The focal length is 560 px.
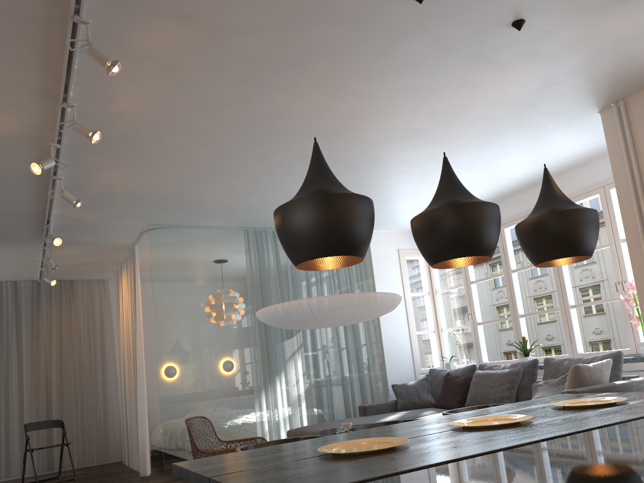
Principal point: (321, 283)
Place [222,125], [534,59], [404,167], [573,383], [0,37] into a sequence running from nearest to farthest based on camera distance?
1. [0,37]
2. [534,59]
3. [222,125]
4. [573,383]
5. [404,167]

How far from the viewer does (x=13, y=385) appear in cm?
774

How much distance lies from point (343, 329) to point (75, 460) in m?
4.33

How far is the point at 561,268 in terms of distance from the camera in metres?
5.91

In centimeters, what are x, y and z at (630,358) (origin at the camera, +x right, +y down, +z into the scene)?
(274, 67, 494)

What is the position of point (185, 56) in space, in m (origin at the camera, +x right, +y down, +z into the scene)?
(-0.76, -1.26, 3.09)

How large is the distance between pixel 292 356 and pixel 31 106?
3989 mm

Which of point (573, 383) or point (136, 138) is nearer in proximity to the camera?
point (136, 138)

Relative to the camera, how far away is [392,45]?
10.5 feet

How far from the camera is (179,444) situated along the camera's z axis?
5.79 metres

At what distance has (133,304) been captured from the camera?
22.7 feet

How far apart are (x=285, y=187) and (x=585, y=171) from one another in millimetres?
3040

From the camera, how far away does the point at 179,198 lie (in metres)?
5.36

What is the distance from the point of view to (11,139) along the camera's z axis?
12.5ft

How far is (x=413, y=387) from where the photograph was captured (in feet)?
21.9

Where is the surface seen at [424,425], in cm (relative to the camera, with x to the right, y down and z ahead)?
(49, 69, 269)

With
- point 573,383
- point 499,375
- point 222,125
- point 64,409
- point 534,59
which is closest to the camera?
point 534,59

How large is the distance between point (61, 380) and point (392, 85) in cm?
665

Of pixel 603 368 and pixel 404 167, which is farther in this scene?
pixel 404 167

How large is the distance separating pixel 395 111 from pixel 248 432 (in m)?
3.84

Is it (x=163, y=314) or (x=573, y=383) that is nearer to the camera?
(x=573, y=383)

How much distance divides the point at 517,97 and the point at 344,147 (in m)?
1.37

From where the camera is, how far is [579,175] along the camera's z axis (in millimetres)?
5704
